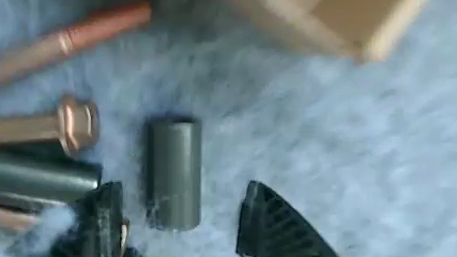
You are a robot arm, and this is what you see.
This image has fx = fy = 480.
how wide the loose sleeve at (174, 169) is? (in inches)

Somewhere near 0.7 inches.

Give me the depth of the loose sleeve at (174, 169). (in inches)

Roughly 5.7 inches.

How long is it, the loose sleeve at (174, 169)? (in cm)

Looks like 3.5 centimeters.

